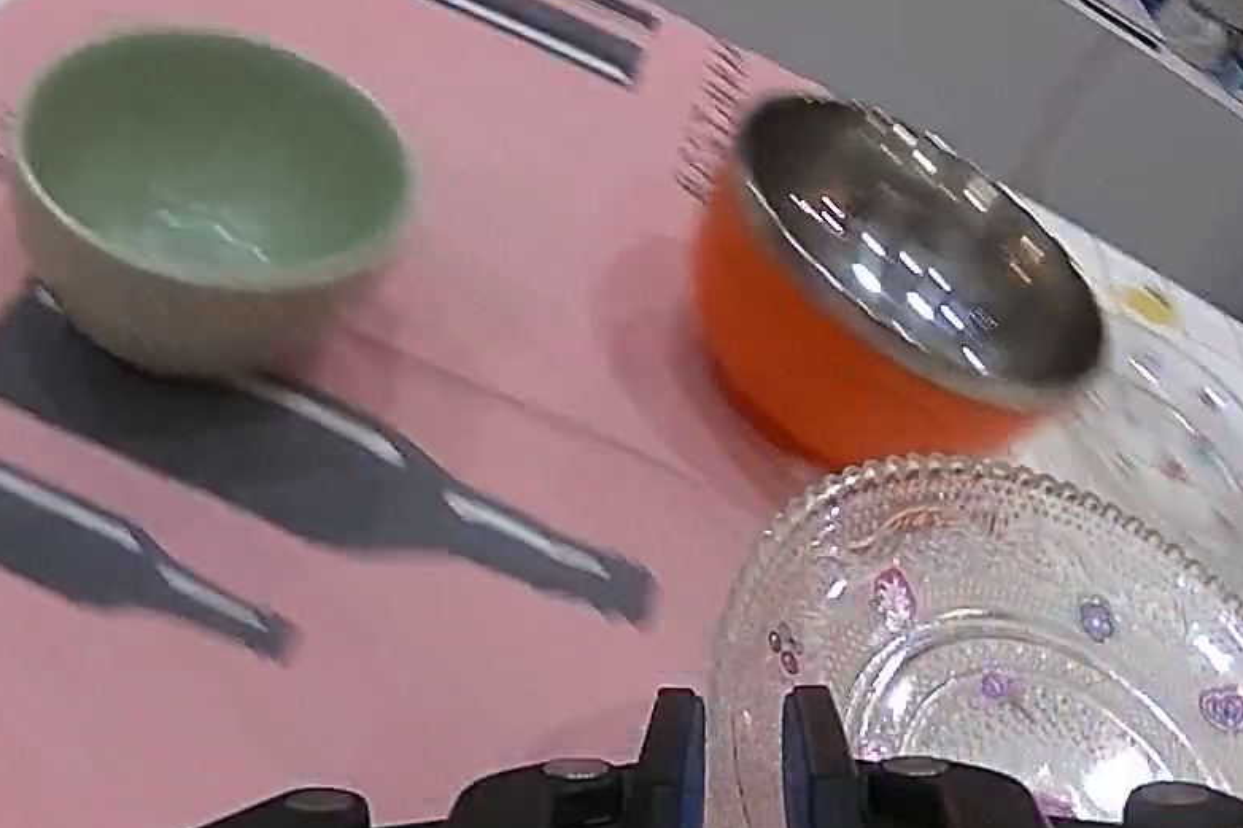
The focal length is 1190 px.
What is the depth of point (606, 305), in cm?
36.5
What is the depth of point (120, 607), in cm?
21.9
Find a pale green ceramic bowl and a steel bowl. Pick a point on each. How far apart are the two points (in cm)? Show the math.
Pale green ceramic bowl: pixel (210, 188), depth ≈ 28.4 cm
Steel bowl: pixel (873, 231), depth ≈ 37.7 cm
Difference across the image ≈ 18.1 cm
Depth difference = 37.7 - 28.4 = 9.3 cm
Distance = sqrt(difference across the image^2 + depth difference^2) = sqrt(18.1^2 + 9.3^2) = 20.3 cm
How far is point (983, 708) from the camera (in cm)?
20.5
